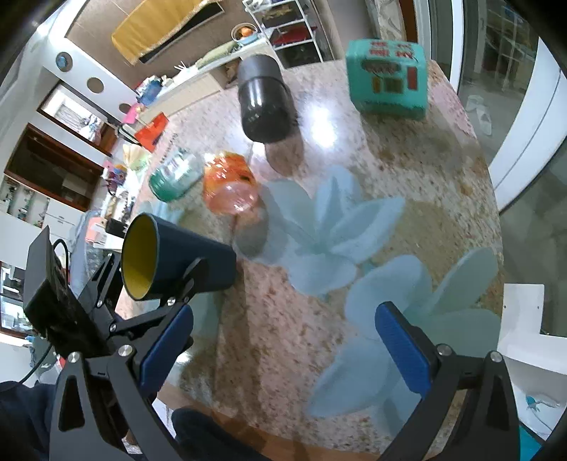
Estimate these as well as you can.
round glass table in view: False.
the surface at <254, 310> distance from lens: 0.233 m.
the cup located at <177, 256> ↔ the surface at <262, 220> distance: 0.124 m.
d(the dark cylindrical container located at <264, 103>, the surface at <173, 193>): 0.194 m.
larger camera distance the surface at <150, 318> or the surface at <227, 349>: The surface at <227, 349>.
camera range to the table located at <442, 170>: 0.189 m.
more distant: the orange jar located at <230, 187> or the surface at <122, 115>: The surface at <122, 115>.
